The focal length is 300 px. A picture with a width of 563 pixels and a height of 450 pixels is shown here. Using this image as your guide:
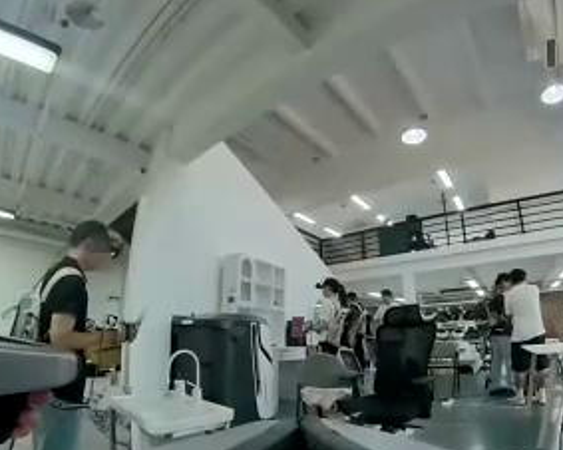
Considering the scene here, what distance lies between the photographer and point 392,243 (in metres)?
6.661

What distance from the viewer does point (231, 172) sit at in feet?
13.280

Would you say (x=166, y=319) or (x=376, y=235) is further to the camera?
(x=376, y=235)

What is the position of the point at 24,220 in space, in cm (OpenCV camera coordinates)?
(-406.7, -20.7, 405.1)

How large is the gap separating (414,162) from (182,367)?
6.530 m

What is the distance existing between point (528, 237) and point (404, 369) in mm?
4880

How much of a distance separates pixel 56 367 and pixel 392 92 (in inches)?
269.53

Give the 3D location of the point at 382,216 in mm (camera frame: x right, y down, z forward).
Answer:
(2833, -291, 8174)

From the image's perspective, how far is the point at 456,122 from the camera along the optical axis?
19.922ft

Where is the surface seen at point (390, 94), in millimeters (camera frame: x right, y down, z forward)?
(2234, -2780, 5933)

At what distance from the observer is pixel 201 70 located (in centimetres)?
189.3

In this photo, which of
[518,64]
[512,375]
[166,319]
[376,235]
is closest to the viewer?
[166,319]

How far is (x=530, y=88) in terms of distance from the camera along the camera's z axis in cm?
474.1

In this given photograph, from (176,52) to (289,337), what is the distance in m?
3.385

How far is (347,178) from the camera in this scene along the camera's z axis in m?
7.628

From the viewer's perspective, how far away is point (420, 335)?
1.901m

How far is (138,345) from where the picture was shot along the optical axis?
1.949 metres

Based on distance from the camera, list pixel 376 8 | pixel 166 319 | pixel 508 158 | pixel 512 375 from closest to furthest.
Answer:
pixel 376 8 → pixel 166 319 → pixel 512 375 → pixel 508 158

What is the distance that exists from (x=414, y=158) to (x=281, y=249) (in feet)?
14.065

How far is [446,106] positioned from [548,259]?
12.480ft

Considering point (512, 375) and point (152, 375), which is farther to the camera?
point (512, 375)

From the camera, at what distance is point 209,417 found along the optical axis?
1.312 meters

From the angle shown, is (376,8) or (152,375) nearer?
(376,8)
